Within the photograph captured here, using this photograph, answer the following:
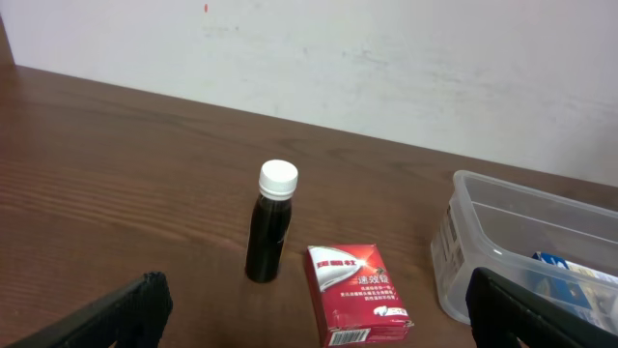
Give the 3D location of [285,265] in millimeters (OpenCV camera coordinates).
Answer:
(-26, 91, 316)

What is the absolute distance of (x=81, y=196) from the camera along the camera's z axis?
332mm

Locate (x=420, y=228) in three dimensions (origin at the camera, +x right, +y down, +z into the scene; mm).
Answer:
(143, 70, 410)

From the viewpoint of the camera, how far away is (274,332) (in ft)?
0.841

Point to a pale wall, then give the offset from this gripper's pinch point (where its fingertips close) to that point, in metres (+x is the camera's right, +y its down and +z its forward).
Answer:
[387,58], offset (0.130, -0.230, 0.433)

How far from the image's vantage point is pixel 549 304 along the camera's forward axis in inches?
2.70

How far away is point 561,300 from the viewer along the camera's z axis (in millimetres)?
245

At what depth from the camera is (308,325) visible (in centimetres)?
26.8

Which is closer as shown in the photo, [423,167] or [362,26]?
[362,26]

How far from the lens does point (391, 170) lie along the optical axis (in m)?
0.520

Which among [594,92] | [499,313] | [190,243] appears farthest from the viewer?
[594,92]

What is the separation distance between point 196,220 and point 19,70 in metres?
0.494

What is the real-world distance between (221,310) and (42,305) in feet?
0.429

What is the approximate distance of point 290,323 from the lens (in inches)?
10.46

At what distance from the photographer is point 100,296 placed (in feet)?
0.818

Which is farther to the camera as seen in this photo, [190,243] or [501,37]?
[501,37]

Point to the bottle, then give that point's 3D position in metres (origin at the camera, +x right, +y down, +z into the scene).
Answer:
[270, 232], at (-0.033, 0.047, 0.259)

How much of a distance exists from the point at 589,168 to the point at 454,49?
1.285 ft

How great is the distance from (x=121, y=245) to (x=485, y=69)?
586mm

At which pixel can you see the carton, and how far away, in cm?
(356, 292), 26.0 cm
